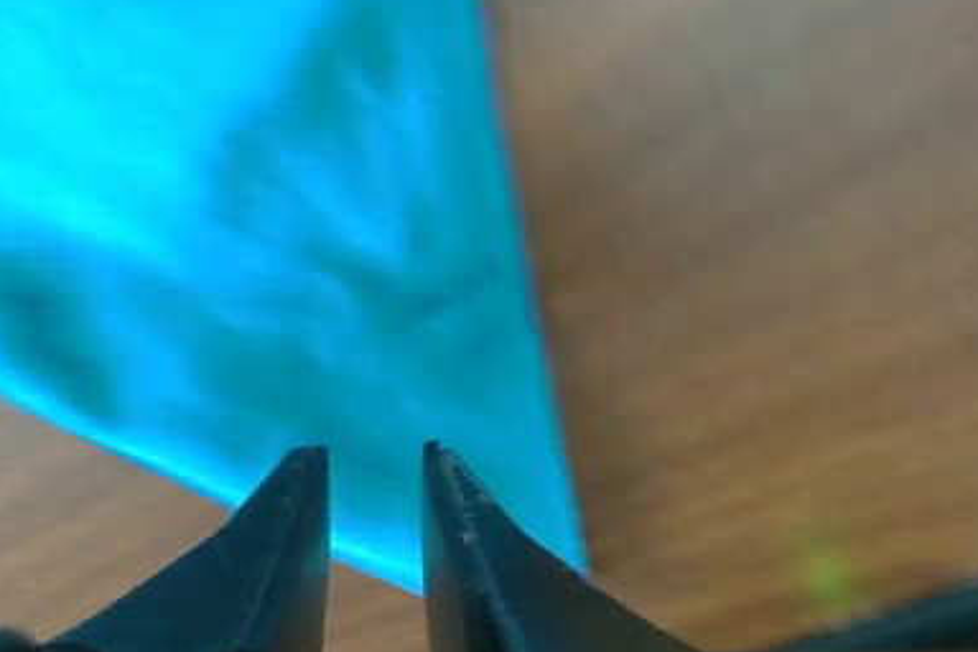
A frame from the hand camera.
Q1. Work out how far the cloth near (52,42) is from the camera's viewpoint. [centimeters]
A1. 14.3 cm

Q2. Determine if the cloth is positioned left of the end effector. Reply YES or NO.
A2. YES

